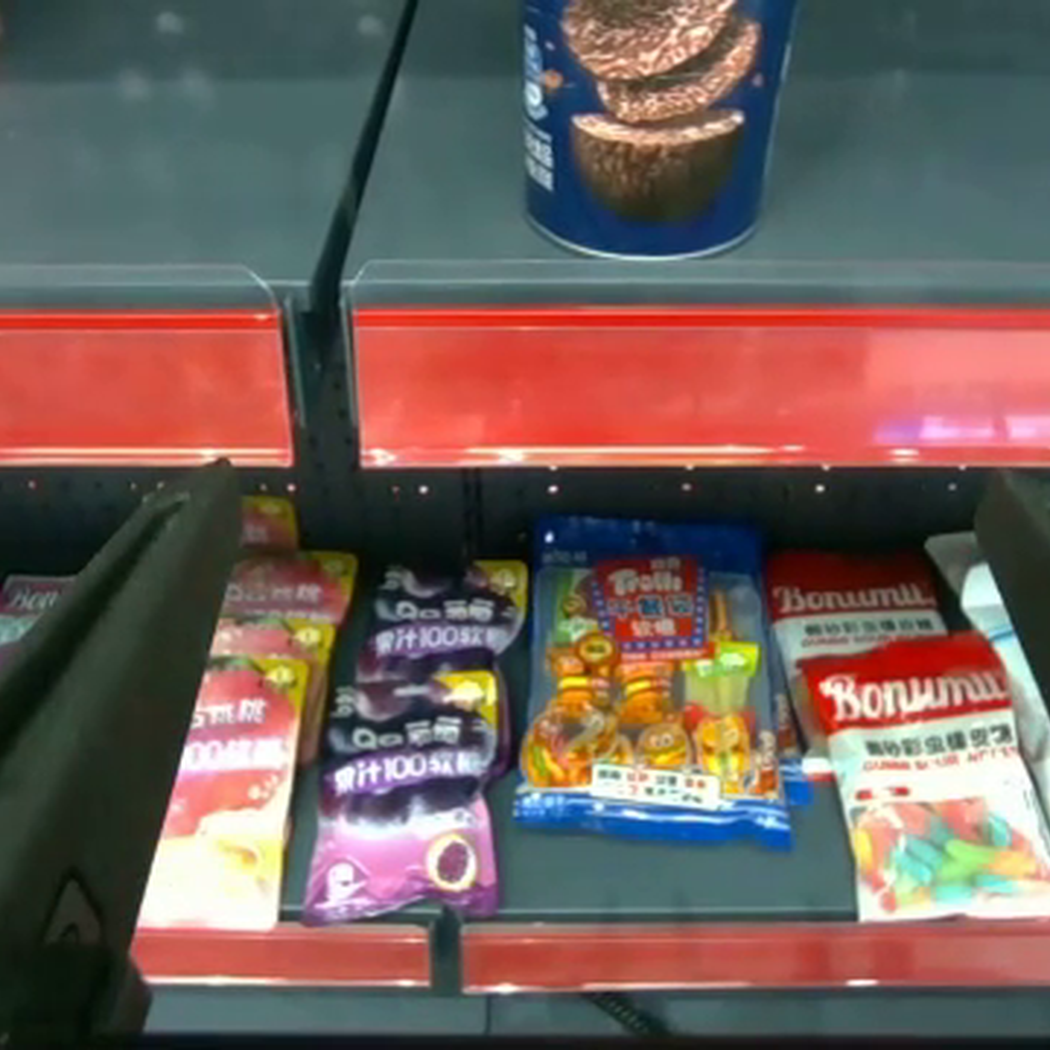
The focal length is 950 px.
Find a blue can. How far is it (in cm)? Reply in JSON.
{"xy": [651, 71], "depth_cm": 24.2}
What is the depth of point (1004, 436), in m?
0.293
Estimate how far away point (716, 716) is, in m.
0.584
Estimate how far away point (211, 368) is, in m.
0.289
